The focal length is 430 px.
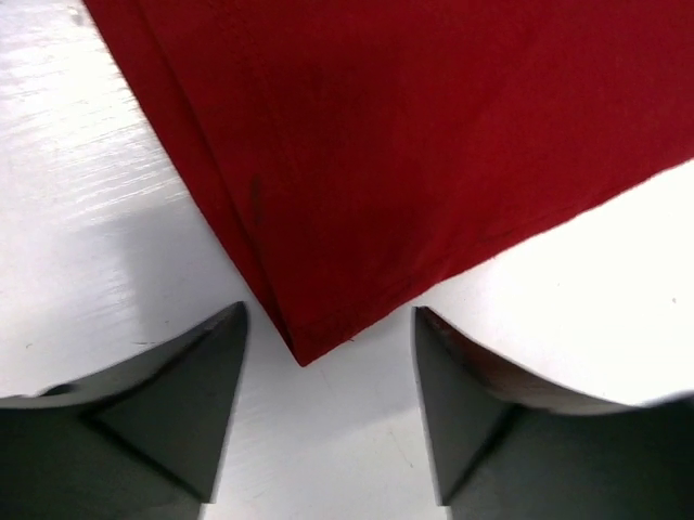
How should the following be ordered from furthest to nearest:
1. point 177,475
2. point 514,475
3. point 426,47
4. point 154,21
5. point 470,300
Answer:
point 470,300, point 426,47, point 154,21, point 177,475, point 514,475

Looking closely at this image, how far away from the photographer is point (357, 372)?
6.86 inches

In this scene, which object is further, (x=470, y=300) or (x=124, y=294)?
(x=470, y=300)

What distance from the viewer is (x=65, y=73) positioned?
0.113 metres

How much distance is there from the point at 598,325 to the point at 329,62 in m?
0.178

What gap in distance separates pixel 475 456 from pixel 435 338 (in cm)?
3.9

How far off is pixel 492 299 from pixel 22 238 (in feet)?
0.562

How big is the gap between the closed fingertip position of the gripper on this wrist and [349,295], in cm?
1.0

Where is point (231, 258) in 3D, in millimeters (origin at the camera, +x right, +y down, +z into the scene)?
(-37, -1, 140)

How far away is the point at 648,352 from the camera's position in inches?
8.90

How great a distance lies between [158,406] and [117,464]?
1.5cm

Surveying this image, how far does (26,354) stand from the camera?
0.443 feet

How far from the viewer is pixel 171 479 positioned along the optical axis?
86mm

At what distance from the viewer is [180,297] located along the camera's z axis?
143 mm

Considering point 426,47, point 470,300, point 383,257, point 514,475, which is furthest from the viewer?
point 470,300

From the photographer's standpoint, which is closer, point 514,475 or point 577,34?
point 514,475

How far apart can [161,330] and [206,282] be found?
0.077 ft

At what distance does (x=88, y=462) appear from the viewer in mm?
59

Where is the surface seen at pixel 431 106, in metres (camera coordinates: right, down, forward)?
(0.028, -0.051, 0.138)

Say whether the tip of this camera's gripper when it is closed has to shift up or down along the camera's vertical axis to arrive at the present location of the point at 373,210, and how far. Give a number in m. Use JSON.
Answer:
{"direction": "up", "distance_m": 0.035}

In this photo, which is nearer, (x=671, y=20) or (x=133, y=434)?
(x=133, y=434)

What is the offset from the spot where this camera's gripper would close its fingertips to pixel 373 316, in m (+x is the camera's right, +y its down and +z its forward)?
(0.016, 0.003, 0.010)

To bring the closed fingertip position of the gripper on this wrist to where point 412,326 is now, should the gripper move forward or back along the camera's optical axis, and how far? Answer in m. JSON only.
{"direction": "forward", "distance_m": 0.026}

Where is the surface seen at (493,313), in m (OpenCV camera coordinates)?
(0.065, 0.022, 0.186)

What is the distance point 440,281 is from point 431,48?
8.2 centimetres

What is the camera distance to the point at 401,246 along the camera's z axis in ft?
0.499

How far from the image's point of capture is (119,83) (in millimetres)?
117
